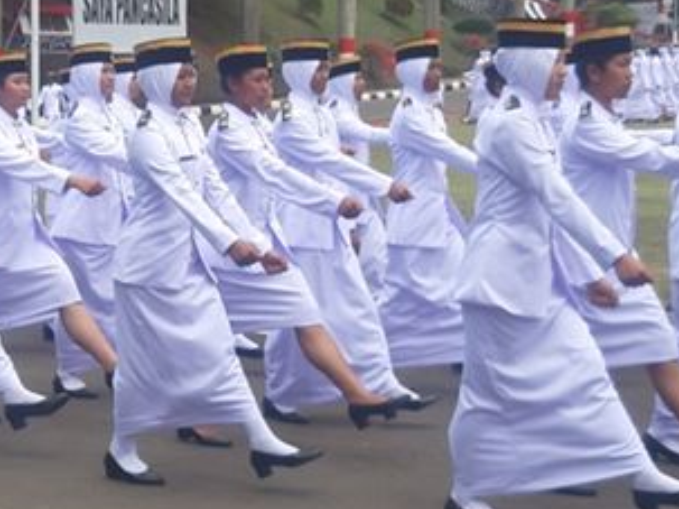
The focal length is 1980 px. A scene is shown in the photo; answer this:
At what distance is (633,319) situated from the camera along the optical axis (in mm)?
7451

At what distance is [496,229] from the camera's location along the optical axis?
23.3ft

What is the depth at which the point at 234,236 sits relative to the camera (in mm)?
7688

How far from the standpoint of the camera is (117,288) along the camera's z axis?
8.12m

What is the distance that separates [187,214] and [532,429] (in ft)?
5.84

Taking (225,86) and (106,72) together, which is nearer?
(225,86)

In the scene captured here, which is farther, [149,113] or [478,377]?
[149,113]

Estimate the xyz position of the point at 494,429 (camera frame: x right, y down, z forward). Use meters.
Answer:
(0.54, 0.61, 6.91)

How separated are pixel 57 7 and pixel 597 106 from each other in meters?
30.7

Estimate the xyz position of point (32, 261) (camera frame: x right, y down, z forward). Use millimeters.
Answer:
(-1535, 33, 9924)

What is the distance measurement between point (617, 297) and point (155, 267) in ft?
6.44

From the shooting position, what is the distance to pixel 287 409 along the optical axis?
9346mm

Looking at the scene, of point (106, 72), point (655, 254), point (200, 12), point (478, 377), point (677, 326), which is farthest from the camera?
point (200, 12)

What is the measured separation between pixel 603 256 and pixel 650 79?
30735mm

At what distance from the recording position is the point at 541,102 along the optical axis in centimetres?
727

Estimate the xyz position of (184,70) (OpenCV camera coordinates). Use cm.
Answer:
(-67, -80, 863)

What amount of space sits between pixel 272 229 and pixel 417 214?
1.54m

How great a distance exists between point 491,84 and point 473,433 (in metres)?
3.18

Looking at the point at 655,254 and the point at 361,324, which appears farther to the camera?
the point at 655,254

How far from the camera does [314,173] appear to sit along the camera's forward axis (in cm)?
1018

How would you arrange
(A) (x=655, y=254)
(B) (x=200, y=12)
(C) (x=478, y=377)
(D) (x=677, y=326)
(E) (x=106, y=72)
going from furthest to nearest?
(B) (x=200, y=12)
(A) (x=655, y=254)
(E) (x=106, y=72)
(D) (x=677, y=326)
(C) (x=478, y=377)

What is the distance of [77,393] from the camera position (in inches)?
391

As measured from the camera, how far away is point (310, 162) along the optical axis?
10096 millimetres
